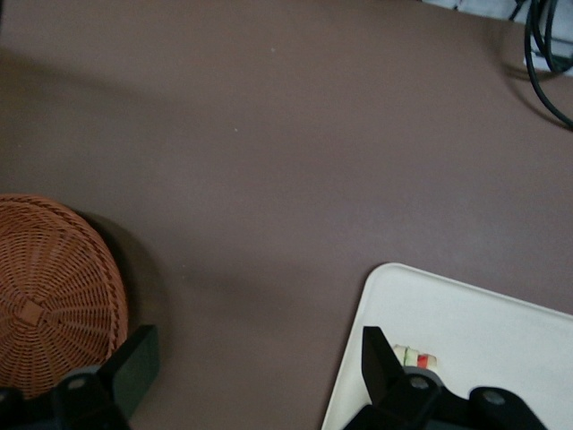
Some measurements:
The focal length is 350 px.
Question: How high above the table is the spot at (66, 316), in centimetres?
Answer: ~2 centimeters

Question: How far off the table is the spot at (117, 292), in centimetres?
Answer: ~6 centimeters

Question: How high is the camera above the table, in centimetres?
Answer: ~42 centimeters

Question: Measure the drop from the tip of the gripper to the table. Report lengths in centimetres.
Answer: ~26 centimeters

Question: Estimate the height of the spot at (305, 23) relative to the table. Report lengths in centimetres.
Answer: ~0 centimeters

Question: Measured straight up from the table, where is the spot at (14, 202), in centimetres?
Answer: ~6 centimeters

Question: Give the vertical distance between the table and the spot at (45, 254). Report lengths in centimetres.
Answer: ~2 centimeters

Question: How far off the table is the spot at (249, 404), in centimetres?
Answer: ~0 centimeters

